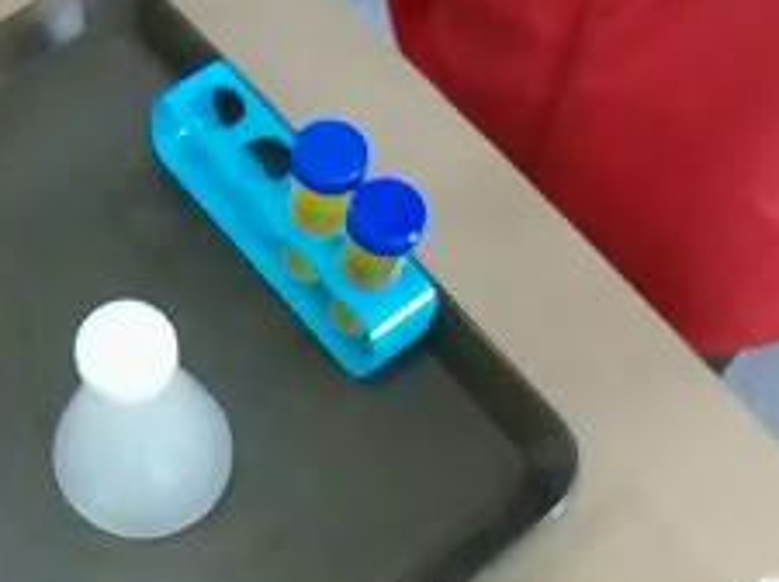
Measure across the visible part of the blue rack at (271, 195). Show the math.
Actual span ≈ 17.4 cm
Edge pixels: (177, 85), (408, 347)
Apparent span = √((408 − 177)² + (347 − 85)²) = 349 px
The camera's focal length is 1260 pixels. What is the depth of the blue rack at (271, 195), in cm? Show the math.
Depth = focal length × actual span / apparent span = 1260 × 17.4 / 349 = 62.8 cm
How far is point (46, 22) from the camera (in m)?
0.691
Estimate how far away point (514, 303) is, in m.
0.642
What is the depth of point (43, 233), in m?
0.649
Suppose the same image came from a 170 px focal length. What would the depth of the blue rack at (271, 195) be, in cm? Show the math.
Depth = focal length × actual span / apparent span = 170 × 17.4 / 349 = 8.5 cm
